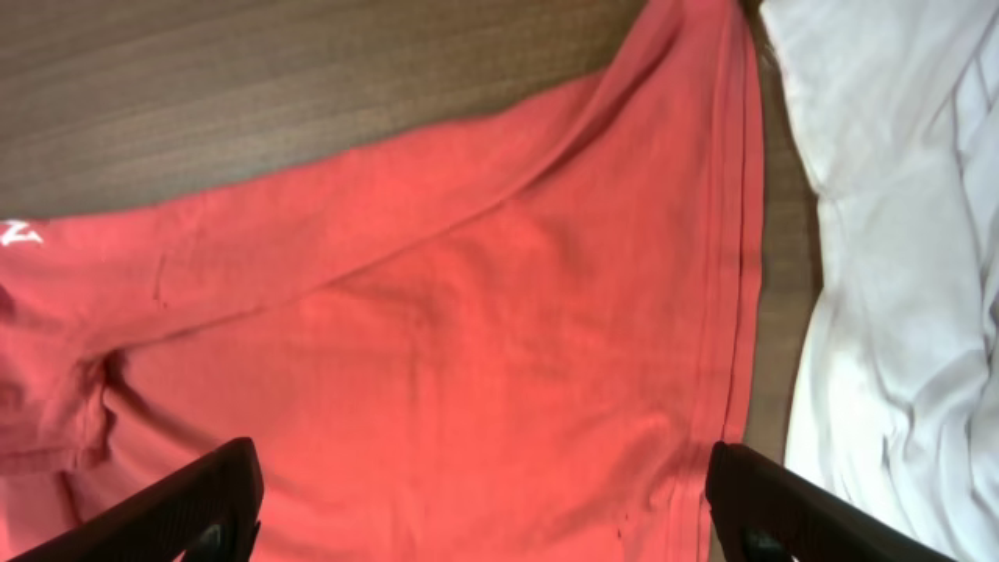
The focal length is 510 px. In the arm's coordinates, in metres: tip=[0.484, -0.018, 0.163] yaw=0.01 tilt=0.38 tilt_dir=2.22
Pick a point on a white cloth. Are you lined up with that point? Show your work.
White cloth: pixel (890, 61)
Going straight down, the gripper lands at: (573, 305)
Offset right in the picture ≈ 0.126 m
Offset up in the picture ≈ 0.108 m
Picture right, in the arm's axes = (cos(yaw), sin(yaw)) = (cos(0.01), sin(0.01)) = (1.000, 0.010)
Picture up, in the arm's axes = (-sin(yaw), cos(yaw)) = (-0.010, 1.000)
Move = offset right · picture right + offset up · picture up = 0.126 · (1.000, 0.010) + 0.108 · (-0.010, 1.000) = (0.125, 0.109) m
New position = tip + move = (0.484, -0.018) + (0.125, 0.109) = (0.609, 0.091) m
Length of the move = √(0.125² + 0.109²) = 0.166 m
Lined up (within 0.02 m)? 0.166 ≥ 0.02, so no
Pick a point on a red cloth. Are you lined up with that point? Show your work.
Red cloth: pixel (445, 309)
Going straight down, the gripper lands at: (573, 305)
Offset right in the picture ≈ -0.070 m
Offset up in the picture ≈ -0.006 m
Picture right, in the arm's axes = (cos(yaw), sin(yaw)) = (cos(0.01), sin(0.01)) = (1.000, 0.010)
Picture up, in the arm's axes = (-sin(yaw), cos(yaw)) = (-0.010, 1.000)
Move = offset right · picture right + offset up · picture up = -0.070 · (1.000, 0.010) + (-0.006) · (-0.010, 1.000) = (-0.070, -0.007) m
New position = tip + move = (0.484, -0.018) + (-0.070, -0.007) = (0.414, -0.025) m
Length of the move = √((-0.070)² + (-0.007)²) = 0.070 m
Lined up (within 0.02 m)? 0.070 ≥ 0.02, so no
